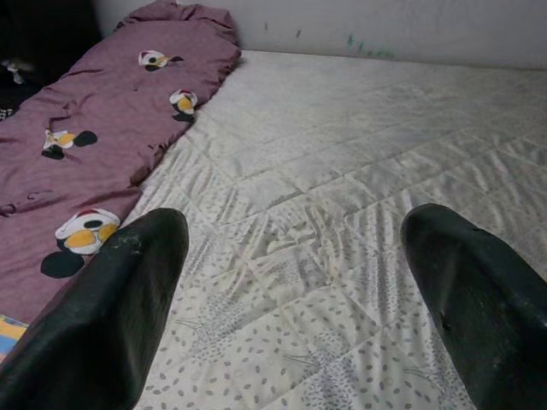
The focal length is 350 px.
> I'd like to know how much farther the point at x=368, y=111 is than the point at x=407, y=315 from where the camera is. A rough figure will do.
428 millimetres
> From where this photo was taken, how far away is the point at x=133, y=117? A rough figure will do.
811 millimetres
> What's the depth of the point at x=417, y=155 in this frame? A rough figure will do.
740 millimetres
